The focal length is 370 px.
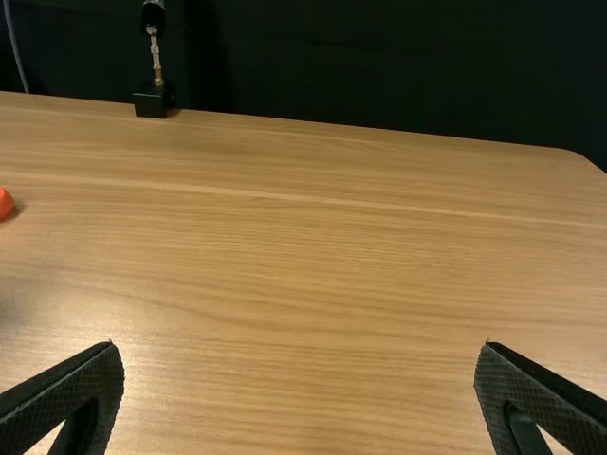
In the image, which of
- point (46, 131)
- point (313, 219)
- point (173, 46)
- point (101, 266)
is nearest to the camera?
point (101, 266)

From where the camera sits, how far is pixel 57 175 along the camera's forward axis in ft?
1.338

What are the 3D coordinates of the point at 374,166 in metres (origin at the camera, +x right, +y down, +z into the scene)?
(0.104, -0.085, 0.497)

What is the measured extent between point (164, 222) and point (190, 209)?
1.23 inches

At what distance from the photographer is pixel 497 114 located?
0.692m

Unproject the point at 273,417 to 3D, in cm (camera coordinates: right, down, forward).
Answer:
(-1.4, 11.4, 22.0)

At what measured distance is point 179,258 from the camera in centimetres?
32.2

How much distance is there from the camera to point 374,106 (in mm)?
699

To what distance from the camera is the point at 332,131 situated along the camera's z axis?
0.577 m

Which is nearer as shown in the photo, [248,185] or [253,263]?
[253,263]

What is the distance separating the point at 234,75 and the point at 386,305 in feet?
1.813

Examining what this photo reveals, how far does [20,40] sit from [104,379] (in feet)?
2.781

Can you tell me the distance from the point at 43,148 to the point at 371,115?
21.22 inches

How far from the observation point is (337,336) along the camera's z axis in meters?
0.272

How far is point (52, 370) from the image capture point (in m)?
0.075

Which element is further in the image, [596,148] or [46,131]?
[596,148]

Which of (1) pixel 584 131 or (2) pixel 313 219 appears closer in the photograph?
(2) pixel 313 219

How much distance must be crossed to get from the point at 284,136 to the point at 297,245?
251 millimetres

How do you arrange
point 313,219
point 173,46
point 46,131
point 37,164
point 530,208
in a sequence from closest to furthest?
point 313,219 → point 37,164 → point 530,208 → point 46,131 → point 173,46

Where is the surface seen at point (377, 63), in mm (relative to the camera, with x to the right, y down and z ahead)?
(144, -298, 655)

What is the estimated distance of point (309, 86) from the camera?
27.06 inches

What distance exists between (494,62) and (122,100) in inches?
27.63

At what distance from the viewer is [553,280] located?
1.135 feet
